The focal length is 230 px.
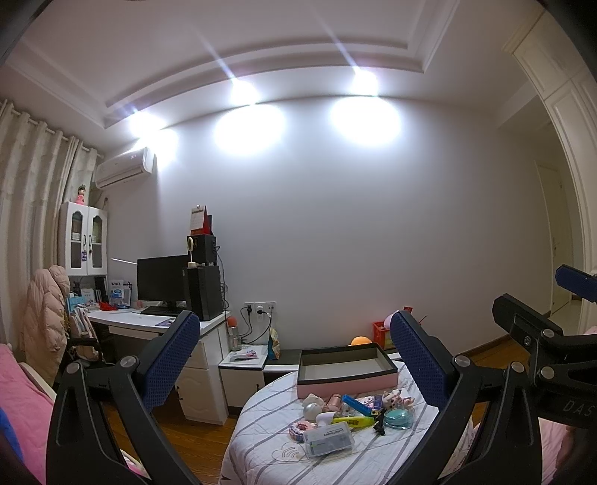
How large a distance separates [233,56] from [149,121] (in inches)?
44.15

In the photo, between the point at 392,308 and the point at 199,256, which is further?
the point at 392,308

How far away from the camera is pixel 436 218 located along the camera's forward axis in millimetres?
1647

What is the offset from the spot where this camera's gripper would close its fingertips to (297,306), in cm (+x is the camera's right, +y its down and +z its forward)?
(3.1, 42.0, 153.8)

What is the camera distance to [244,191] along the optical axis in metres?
1.774

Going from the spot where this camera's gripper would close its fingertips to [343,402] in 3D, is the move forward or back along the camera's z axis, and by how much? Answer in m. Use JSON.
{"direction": "forward", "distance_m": 0.300}

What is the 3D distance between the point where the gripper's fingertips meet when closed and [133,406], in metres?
0.101

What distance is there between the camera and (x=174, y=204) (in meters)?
1.822

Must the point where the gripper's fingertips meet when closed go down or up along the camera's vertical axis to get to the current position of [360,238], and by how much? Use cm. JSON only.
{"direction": "up", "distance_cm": 8.5}

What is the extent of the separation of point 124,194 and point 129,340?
150.7cm

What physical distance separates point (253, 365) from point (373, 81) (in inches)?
96.52

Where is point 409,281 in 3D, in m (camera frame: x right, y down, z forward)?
(0.915, 0.284, 1.623)

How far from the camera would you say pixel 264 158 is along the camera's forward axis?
179.0 centimetres

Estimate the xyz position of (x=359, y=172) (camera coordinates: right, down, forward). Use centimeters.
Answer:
(53.1, -58.1, 172.3)

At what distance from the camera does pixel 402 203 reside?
1.679 m

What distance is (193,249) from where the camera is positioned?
4.803 ft

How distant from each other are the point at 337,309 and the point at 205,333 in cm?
94.8

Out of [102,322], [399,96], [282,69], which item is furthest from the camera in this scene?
[399,96]

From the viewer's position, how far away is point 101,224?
5.933ft

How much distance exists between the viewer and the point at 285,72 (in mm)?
1495

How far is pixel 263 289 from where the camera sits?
5.573 feet

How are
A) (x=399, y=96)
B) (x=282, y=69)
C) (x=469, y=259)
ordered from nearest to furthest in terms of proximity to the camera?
(x=282, y=69) → (x=469, y=259) → (x=399, y=96)

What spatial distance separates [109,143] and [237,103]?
1619mm

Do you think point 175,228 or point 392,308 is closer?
point 392,308

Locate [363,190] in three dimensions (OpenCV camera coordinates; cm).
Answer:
(55.2, -42.6, 170.9)

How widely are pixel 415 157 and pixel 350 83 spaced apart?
0.885 m

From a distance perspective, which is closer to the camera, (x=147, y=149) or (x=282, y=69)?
(x=282, y=69)
